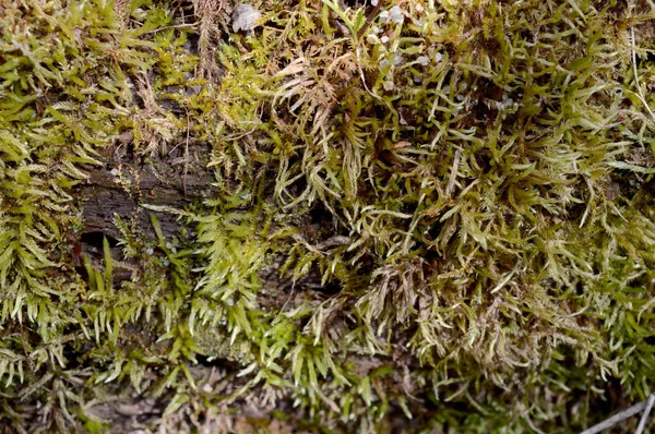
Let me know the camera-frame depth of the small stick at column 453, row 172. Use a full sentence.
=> The small stick at column 453, row 172 sits 19.0 cm from the camera.
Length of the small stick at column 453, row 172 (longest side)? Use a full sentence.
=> Measured along its longest side, the small stick at column 453, row 172 is about 1.2 cm.
